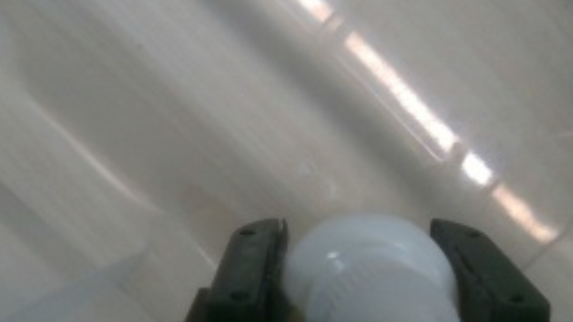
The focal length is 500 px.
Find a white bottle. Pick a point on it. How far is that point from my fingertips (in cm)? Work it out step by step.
Where the fingertips would meet: at (346, 263), depth ≈ 11.2 cm
White bottle: at (371, 286), depth ≈ 7.5 cm
Forward = object depth − fingertip depth = 7.5 − 11.2 = -3.7 cm
Right of the fingertips ≈ 0.1 cm
Down from the fingertips ≈ 0.1 cm
Total distance = √(forward² + right² + down²) = √((-3.7)² + 0.1² + 0.1²) = 3.7 cm
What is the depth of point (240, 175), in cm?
15.6
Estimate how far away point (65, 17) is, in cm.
14.9
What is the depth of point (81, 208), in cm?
15.8
